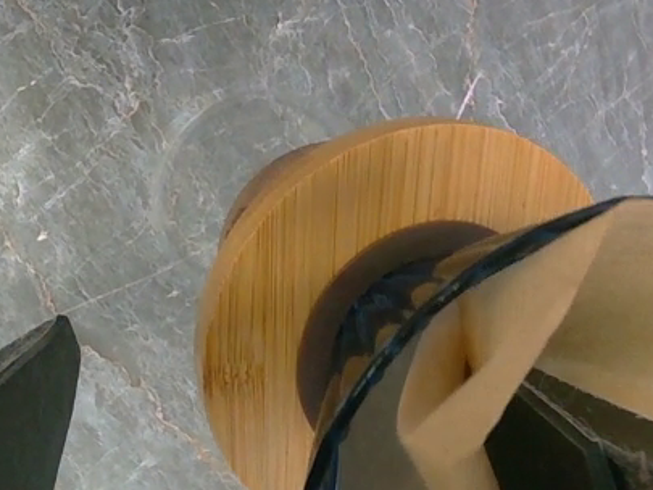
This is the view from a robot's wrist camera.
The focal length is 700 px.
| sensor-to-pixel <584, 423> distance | 9 cm |
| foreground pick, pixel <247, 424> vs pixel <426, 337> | pixel <426, 337> |
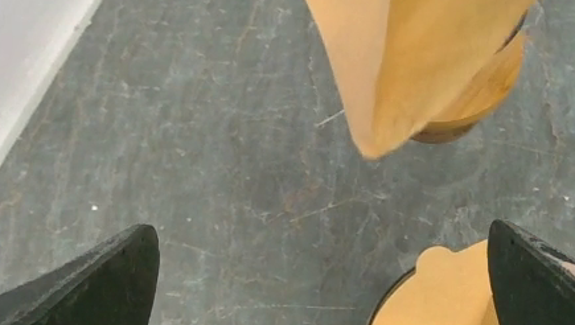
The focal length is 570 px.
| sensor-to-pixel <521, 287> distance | 12 cm |
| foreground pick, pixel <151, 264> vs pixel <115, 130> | pixel <151, 264> |
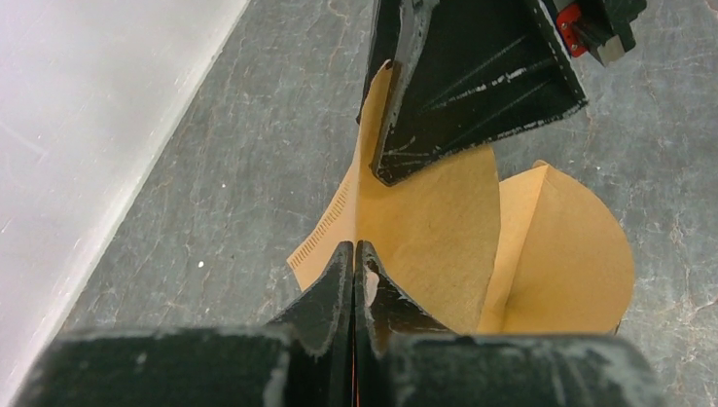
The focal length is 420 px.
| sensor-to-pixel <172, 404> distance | 3 cm |
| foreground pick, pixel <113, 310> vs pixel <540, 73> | pixel <540, 73> |
